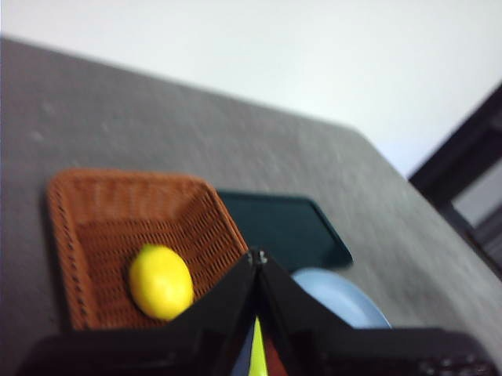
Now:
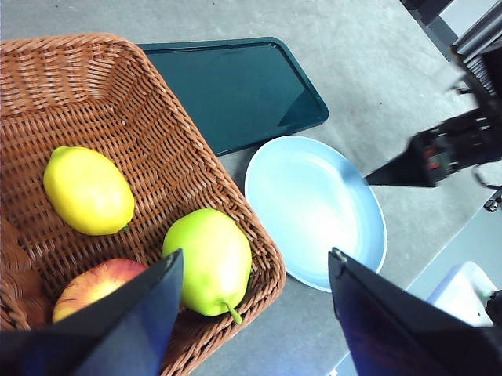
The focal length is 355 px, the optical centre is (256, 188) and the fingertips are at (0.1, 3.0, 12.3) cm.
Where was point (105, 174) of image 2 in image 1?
[178, 269]
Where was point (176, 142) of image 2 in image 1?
[230, 257]
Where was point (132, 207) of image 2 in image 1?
[191, 299]
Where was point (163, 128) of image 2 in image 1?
[221, 246]
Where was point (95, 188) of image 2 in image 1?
[170, 278]
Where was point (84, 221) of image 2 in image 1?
[155, 303]
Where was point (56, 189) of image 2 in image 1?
[142, 274]
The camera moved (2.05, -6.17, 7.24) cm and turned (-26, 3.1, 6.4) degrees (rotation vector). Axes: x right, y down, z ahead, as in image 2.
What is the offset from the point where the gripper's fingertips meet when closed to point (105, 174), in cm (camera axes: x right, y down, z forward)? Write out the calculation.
In image 1: (178, 269)
Lens distortion: small
With the camera's turn undone = (178, 269) rotated by (26, -3.1, -6.4) degrees = (158, 115)
Parallax in y = 115 − 174 = -59 px
Pixels from centre = 115 − 188 = -73 px
Depth = (focal length × move down − pixels from centre × move ahead) / parallax = (355 × (-6.17) − (-73) × 7.24) / (-59) = (-2190.35 − (-528.52)) / (-59) = -1661.83 / (-59) = 28.2 cm
Right of the camera = (x − centre x) × depth / focal length = (105 − 256) × 28.2 / 355 = -12.0 cm
Down from the camera = (y − centre y) × depth / focal length = (174 − 188) × 28.2 / 355 = -1.1 cm
From the fingertips = (right, down, depth) − fingertips = (-12.0, -1.1, 28.2) − (0.1, 3.0, 12.3) = (-12.1, -4.1, 15.9) cm
Between the fingers? no
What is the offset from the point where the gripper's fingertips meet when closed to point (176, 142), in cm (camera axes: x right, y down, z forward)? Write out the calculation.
In image 1: (230, 257)
Lens distortion: small
With the camera's turn undone = (230, 257) rotated by (26, -3.1, -6.4) degrees = (209, 97)
Parallax in y = 97 − 142 = -45 px
Pixels from centre = 97 − 188 = -91 px
Depth = (focal length × move down − pixels from centre × move ahead) / parallax = (355 × (-6.17) − (-91) × 7.24) / (-45) = (-2190.35 − (-658.84)) / (-45) = -1531.51 / (-45) = 34.0 cm
Right of the camera = (x − centre x) × depth / focal length = (176 − 256) × 34.0 / 355 = -7.7 cm
Down from the camera = (y − centre y) × depth / focal length = (142 − 188) × 34.0 / 355 = -4.4 cm
From the fingertips = (right, down, depth) − fingertips = (-7.7, -4.4, 34.0) − (0.1, 3.0, 12.3) = (-7.8, -7.4, 21.7) cm
Between the fingers? no
